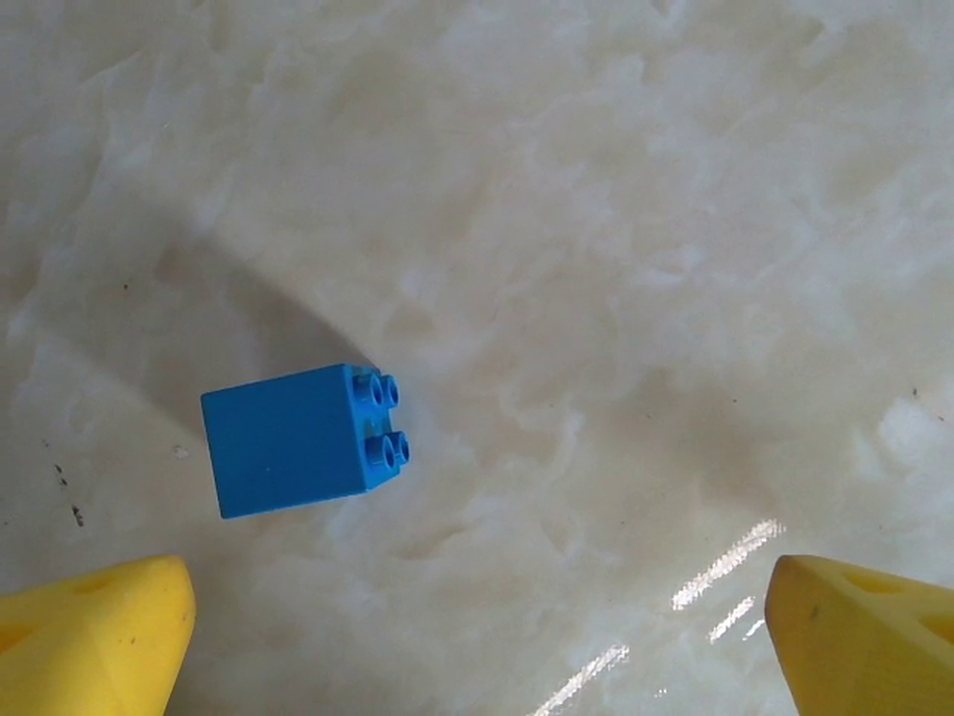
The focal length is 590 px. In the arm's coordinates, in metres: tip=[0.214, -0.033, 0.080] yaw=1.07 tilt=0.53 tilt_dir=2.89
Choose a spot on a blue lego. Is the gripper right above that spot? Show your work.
Blue lego: pixel (300, 439)
Spot straight below the gripper: (516, 504)
Gap right in the picture ≈ -0.049 m
Gap up in the picture ≈ 0.021 m
Picture right, in the arm's axes = (cos(yaw), sin(yaw)) = (cos(1.07), sin(1.07)) = (0.480, 0.877)
Picture up, in the arm's axes = (-sin(yaw), cos(yaw)) = (-0.877, 0.480)
Move = gap right * picture right + gap up * picture up = -0.049 * (0.480, 0.877) + 0.021 * (-0.877, 0.480) = (-0.042, -0.033) m
Goal = tip + move = (0.214, -0.033) + (-0.042, -0.033) = (0.172, -0.066) m
Distance to move = sqrt((-0.042)^2 + (-0.033)^2) = 0.053 m
Lined up (within 0.02 m)? 0.053 >= 0.02, so no
